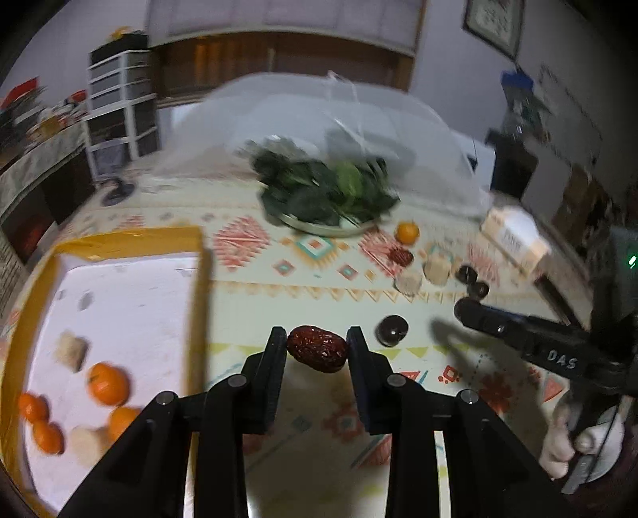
the yellow box at pixel [120, 238] farther than the red date at pixel [317, 354] by (m): 0.103
nearest pick (the spot at pixel [356, 294], the spot at pixel [439, 399]): spot at pixel [439, 399]
camera-to-spot at pixel [349, 409] distance (m): 0.169
range to the spot at pixel [227, 385] (m): 0.072
depth order the spot at pixel [410, 346] vs the spot at pixel [319, 193] - farther: spot at pixel [319, 193]
camera range to the spot at pixel [522, 234] (m): 0.329
distance from the yellow box at pixel [120, 238] to the red date at pixel [317, 354] (m): 0.258
